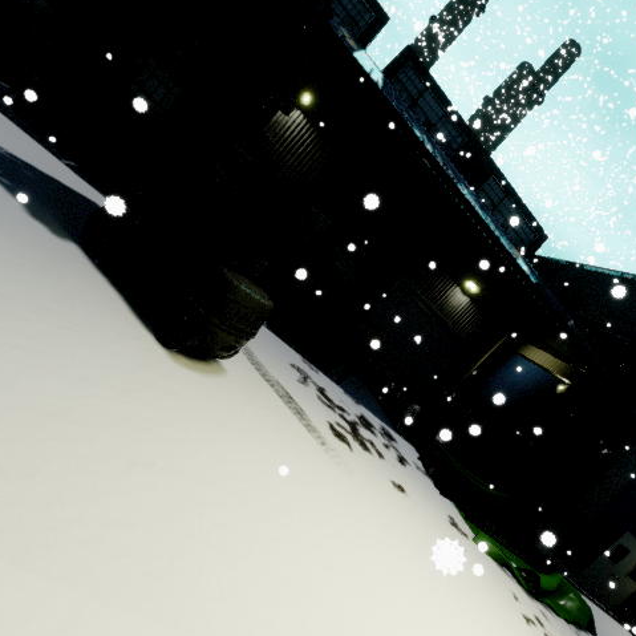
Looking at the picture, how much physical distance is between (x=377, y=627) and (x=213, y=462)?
208 cm

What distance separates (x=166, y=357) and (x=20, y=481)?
2.68m

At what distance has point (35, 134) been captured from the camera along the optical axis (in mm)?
9252

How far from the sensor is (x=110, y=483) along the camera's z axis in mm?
2845

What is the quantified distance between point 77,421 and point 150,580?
1.28 metres

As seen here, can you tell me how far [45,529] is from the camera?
2.27m

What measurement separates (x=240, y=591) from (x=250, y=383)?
3.70m

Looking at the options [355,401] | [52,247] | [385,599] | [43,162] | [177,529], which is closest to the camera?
[177,529]

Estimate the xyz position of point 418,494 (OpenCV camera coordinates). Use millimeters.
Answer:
(2044, 3581, 8141)

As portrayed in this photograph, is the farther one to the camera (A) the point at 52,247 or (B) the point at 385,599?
(A) the point at 52,247

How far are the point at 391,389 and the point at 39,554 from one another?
14405mm

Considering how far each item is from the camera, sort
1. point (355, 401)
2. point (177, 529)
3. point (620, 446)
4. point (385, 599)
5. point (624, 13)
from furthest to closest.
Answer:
point (624, 13), point (620, 446), point (355, 401), point (385, 599), point (177, 529)

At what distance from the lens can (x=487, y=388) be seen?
59.9 ft

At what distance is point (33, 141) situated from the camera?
876 centimetres

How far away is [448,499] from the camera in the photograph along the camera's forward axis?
31.7ft

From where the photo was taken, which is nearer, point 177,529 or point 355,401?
point 177,529

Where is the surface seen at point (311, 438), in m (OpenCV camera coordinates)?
(-0.08, 1.85, 6.31)

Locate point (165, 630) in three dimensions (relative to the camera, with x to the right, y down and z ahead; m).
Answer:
(-0.76, 1.56, 2.07)

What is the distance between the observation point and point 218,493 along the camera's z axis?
3.58 metres

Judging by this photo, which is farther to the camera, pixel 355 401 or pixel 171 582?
pixel 355 401

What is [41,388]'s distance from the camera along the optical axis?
317 cm

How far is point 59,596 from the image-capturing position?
189 cm

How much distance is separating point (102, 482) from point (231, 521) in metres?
1.07
